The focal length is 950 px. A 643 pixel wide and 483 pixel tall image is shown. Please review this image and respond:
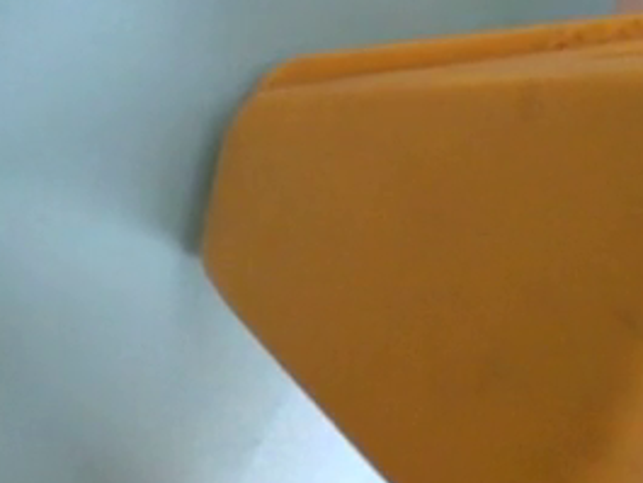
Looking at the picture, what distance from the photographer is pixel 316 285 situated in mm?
66

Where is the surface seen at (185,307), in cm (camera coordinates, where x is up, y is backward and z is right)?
(-0.5, -7.7, -1.1)

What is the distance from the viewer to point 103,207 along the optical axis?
67 millimetres

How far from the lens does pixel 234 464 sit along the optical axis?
0.09 meters

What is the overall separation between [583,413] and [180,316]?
1.38 inches

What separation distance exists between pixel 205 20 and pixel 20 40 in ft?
0.05

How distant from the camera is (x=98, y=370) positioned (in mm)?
72

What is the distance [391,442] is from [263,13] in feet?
0.11

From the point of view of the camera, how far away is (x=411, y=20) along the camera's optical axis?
0.09 m

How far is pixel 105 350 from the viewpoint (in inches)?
2.85

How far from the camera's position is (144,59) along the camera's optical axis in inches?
2.60

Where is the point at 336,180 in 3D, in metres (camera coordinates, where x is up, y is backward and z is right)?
(0.004, -0.065, 0.001)

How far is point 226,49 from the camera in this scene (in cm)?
7.1

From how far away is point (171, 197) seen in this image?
0.07 m

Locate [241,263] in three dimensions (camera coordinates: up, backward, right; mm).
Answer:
(-2, -71, -6)

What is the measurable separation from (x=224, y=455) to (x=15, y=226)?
1.35 inches
